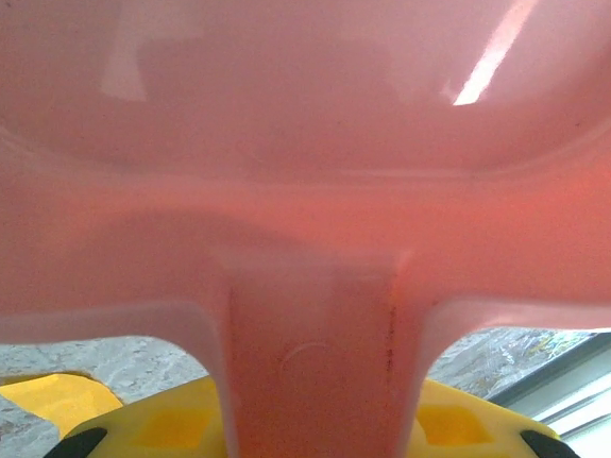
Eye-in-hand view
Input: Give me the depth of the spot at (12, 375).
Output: 145 mm
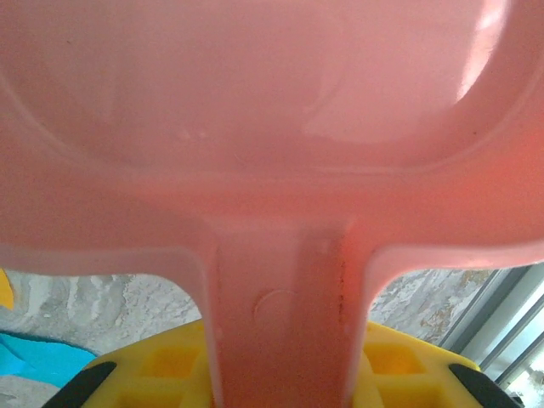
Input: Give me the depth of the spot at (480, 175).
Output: 68 mm
